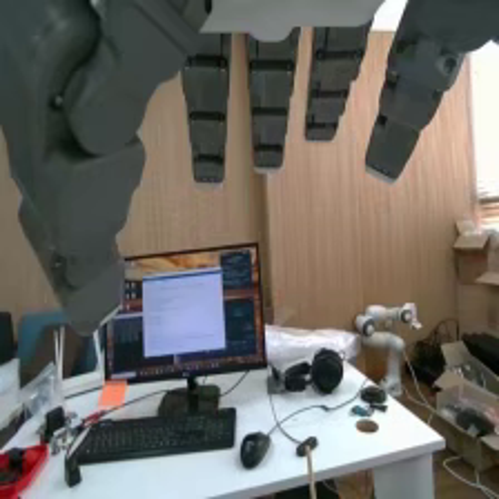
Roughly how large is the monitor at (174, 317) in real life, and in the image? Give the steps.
True span ≈ 49.4 cm
Opposite edges: (113, 322), (262, 311)
Span in pixels = √((262 − 113)² + (322 − 311)²) = 149 px
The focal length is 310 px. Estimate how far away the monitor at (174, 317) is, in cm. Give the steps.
Distance = focal length × true span ÷ span in pixels = 310 × 49.4 ÷ 149 = 102.8 cm
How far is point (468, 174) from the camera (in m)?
2.973
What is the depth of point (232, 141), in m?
2.701
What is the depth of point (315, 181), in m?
2.609
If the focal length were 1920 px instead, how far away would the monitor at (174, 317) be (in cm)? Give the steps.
Distance = focal length × true span ÷ span in pixels = 1920 × 49.4 ÷ 149 = 636.6 cm
